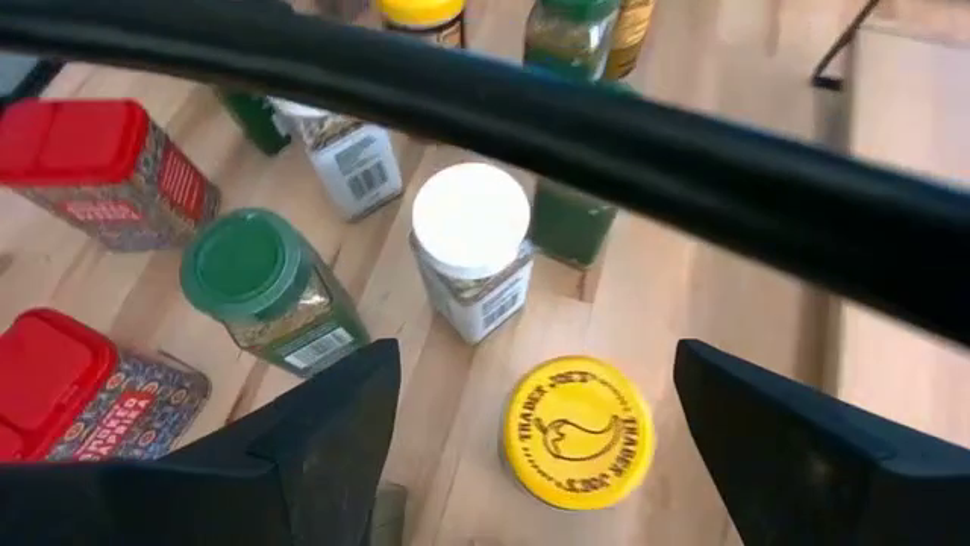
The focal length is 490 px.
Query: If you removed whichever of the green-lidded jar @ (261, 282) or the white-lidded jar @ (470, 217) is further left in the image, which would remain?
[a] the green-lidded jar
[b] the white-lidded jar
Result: [b] the white-lidded jar
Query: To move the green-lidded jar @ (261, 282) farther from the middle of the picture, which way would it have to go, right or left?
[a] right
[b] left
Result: [b] left
